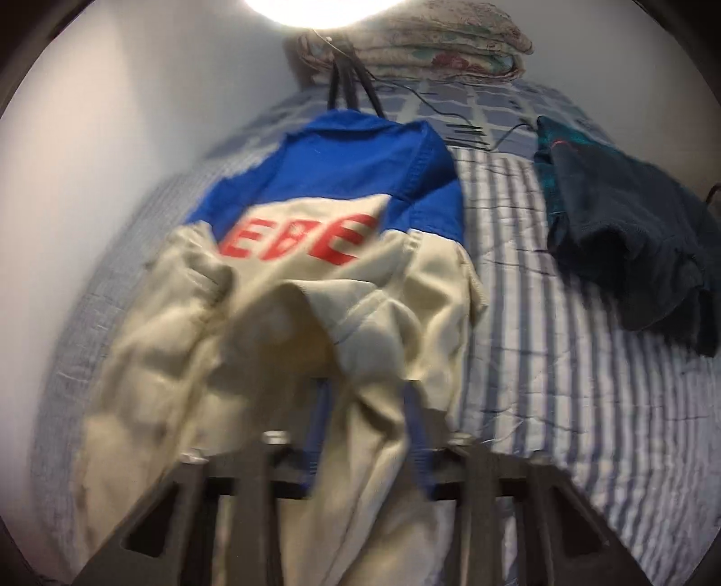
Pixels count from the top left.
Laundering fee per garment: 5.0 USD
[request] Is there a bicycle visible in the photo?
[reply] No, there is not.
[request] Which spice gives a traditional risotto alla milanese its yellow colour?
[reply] Saffron
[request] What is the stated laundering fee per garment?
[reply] 5.0 USD
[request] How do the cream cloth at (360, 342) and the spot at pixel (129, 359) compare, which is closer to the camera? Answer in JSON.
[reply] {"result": "cream cloth at (360, 342)"}
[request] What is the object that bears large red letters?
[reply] It is a jacket.
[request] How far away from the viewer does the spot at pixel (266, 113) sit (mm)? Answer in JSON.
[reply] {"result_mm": 684}
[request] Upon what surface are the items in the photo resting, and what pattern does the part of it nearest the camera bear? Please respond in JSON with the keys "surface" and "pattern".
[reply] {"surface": "bed", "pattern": "stripes"}
